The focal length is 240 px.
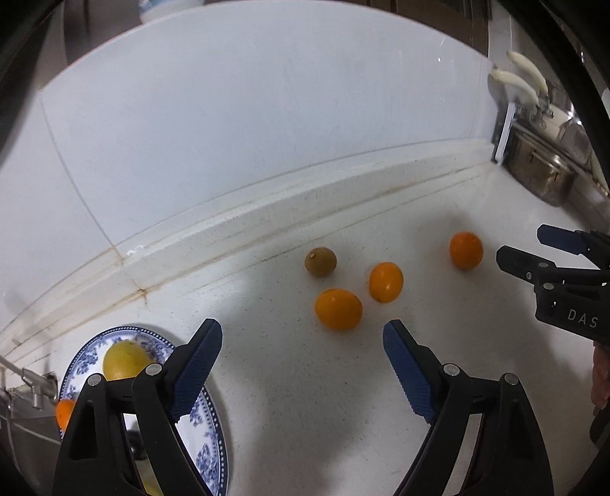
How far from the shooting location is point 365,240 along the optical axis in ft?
0.80

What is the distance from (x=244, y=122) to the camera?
0.565 feet

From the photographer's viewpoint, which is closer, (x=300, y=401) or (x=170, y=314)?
(x=300, y=401)

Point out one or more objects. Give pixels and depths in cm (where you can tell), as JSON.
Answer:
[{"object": "sink tap", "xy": [32, 383]}, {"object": "yellow fruit", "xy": [124, 359], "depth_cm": 12.3}, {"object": "brown-green fruit", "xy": [320, 261], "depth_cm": 20.2}, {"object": "blue-patterned plate", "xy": [214, 435], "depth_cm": 11.6}]

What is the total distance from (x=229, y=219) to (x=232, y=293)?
0.234 ft

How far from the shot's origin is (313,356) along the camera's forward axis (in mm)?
167

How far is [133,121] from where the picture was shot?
12.3 centimetres

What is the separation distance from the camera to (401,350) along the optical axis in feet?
0.29

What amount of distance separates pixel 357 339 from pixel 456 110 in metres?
0.37

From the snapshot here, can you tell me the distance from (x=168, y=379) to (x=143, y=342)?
0.468 ft

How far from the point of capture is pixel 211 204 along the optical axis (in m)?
0.21

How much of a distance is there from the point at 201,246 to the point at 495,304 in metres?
0.30

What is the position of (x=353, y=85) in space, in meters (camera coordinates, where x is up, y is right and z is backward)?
(0.175, 0.052, -0.185)

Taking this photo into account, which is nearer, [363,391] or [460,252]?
[363,391]

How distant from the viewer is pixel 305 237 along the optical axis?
0.25 m

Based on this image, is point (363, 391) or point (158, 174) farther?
point (158, 174)

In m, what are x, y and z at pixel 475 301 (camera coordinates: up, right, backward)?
(-0.041, 0.167, -0.179)

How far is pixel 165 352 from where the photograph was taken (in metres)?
0.16
